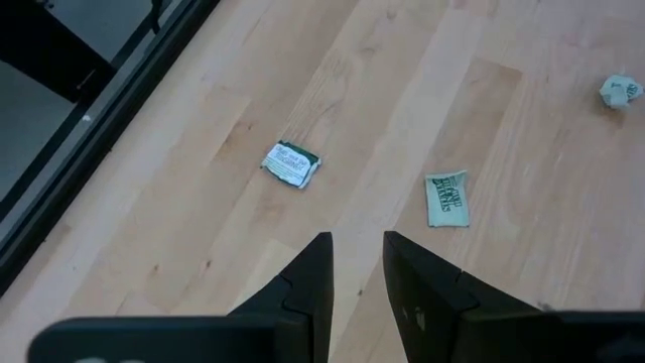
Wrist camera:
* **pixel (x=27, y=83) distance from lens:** 156 cm
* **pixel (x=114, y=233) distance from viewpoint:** 32 cm
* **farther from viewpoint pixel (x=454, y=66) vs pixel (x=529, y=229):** Pixel (x=454, y=66)
